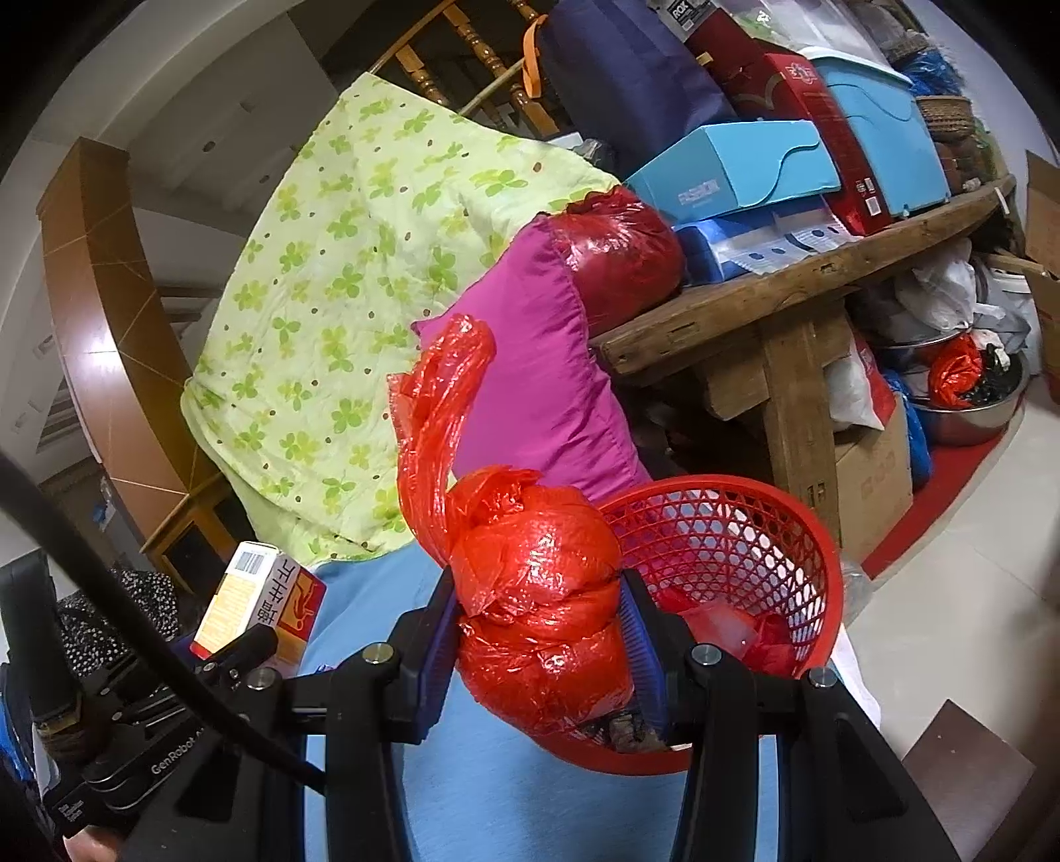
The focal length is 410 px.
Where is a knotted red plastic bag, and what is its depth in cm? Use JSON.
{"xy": [531, 555], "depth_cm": 11.0}
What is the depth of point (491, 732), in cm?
34.3
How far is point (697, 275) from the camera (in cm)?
45.7
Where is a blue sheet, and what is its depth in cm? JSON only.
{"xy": [487, 794], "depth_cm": 27.8}
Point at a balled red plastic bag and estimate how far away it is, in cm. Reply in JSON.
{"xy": [623, 255], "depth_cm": 38.4}
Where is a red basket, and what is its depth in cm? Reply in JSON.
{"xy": [701, 540], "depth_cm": 34.4}
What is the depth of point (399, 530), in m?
1.00
